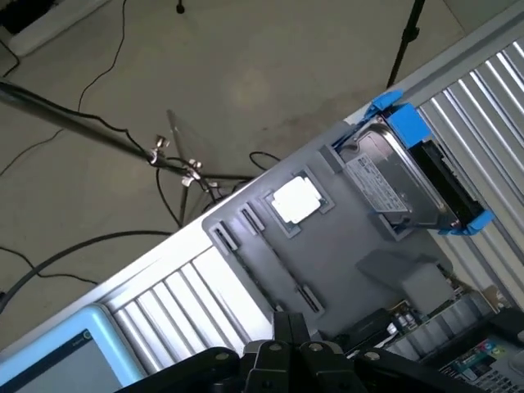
If this photo were flipped upside down, would the long groove appear below the processor chip at (296, 199)?
no
Putting the processor chip at (296, 199) and the hard drive in a lunchbox without changing their sideways order in the image, on which side does the hard drive end up: left or right?
right
Turn this photo 90° to the right: does the hard drive end up below or above the processor chip at (296, 199)?
below
Suppose the wrist-camera picture is spun 180 degrees. Of the hard drive or the long groove, which ends up closer to the image's bottom?
the hard drive
Pulling the grey tray at (343, 262) toward the side edge of the photo it's farthest from: right or left?
left
